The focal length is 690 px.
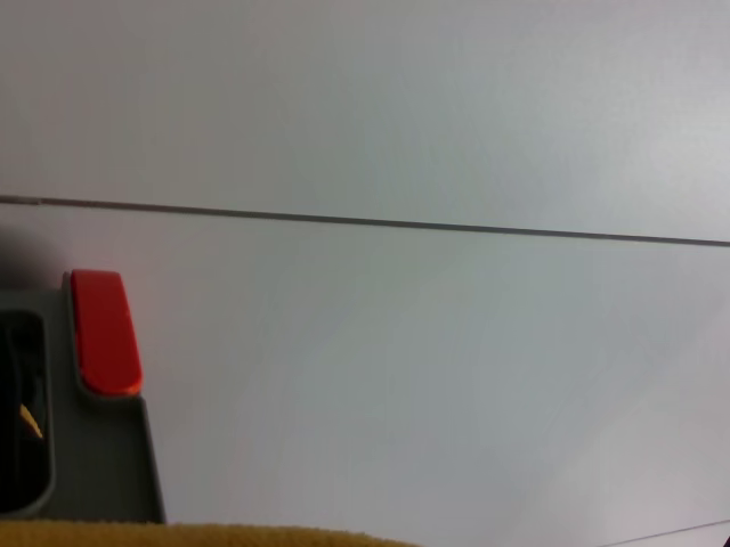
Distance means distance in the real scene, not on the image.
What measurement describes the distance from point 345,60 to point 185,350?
212 mm

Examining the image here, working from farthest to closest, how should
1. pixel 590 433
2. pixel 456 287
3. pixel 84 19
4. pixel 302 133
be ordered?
1. pixel 590 433
2. pixel 456 287
3. pixel 302 133
4. pixel 84 19

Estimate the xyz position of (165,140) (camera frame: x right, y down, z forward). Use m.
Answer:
(-0.105, -0.075, 0.384)

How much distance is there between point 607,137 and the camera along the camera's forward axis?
0.49 meters

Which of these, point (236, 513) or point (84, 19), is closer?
point (84, 19)

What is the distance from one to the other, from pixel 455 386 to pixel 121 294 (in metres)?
0.31

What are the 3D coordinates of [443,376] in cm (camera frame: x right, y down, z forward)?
(7.0, 8.1, 56.5)

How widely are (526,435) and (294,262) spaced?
0.31 meters

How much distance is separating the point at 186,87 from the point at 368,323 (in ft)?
0.70

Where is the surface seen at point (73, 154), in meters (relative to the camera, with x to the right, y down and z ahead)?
(-0.150, -0.065, 0.370)

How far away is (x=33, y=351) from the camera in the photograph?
11.98 inches

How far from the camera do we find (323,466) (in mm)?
567

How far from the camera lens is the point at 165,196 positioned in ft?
1.31

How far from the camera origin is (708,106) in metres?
0.51

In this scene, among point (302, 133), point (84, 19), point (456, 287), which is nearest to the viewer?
point (84, 19)

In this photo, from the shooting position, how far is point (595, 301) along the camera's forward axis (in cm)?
58.7

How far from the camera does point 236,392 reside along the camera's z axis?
495mm

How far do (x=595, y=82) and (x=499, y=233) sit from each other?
120mm

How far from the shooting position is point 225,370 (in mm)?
481

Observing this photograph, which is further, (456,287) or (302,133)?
(456,287)

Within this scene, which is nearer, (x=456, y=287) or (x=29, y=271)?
(x=29, y=271)

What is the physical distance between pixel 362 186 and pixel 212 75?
11.8cm

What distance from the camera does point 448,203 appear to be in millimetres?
477
